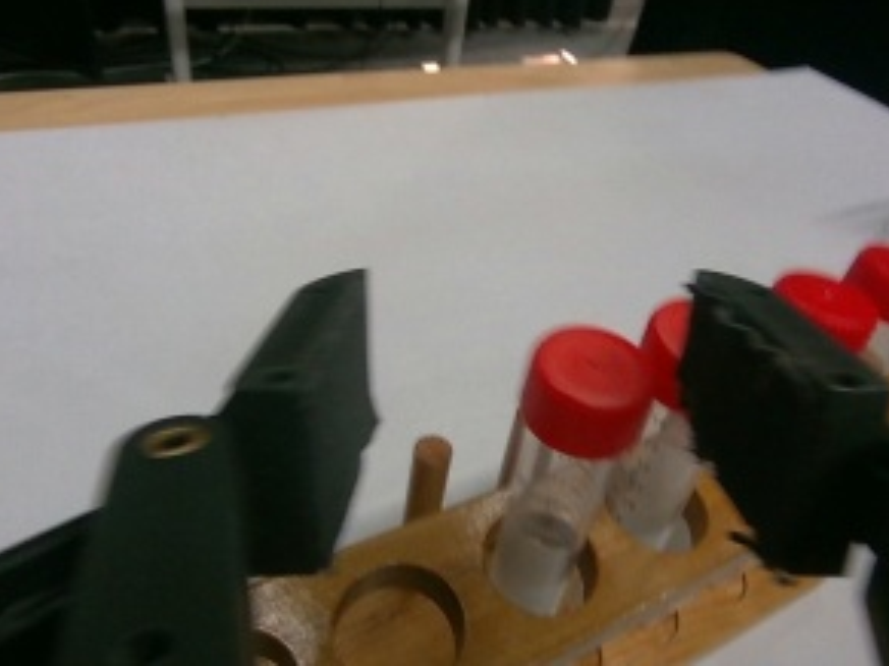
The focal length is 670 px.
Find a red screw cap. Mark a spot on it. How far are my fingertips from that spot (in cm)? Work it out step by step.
Where the fingertips would meet: at (524, 344), depth ≈ 11.4 cm
Red screw cap: at (832, 303), depth ≈ 13.2 cm
Ahead = object depth - fingertip depth = 13.2 - 11.4 = 1.8 cm
Right of the fingertips ≈ 6.3 cm
Down from the fingertips ≈ -0.7 cm
Distance = √(ahead² + right² + down²) = √(1.8² + 6.3² + (-0.7)²) = 6.6 cm
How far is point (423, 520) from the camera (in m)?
0.133
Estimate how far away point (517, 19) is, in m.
2.492
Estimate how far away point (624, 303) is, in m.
0.339
